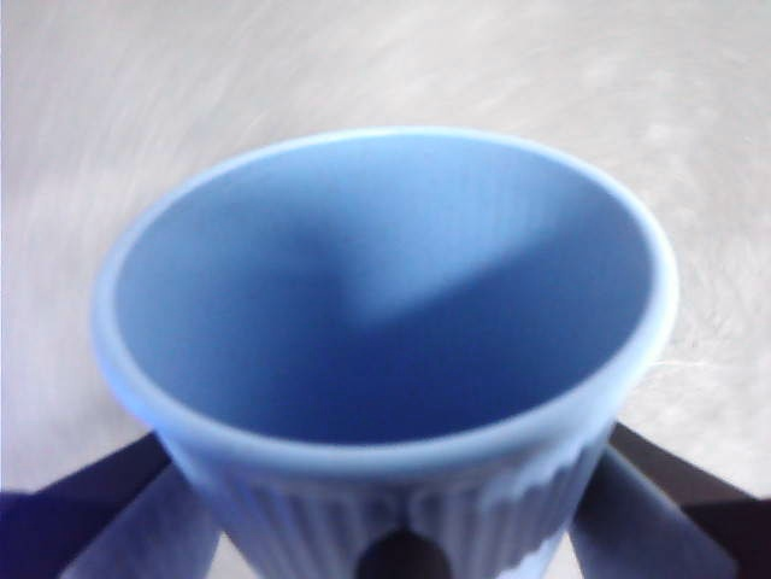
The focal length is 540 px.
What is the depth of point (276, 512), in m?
0.060
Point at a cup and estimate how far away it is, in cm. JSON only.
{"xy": [381, 334], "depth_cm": 12.9}
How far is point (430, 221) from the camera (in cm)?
11.4
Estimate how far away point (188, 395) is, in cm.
9.2
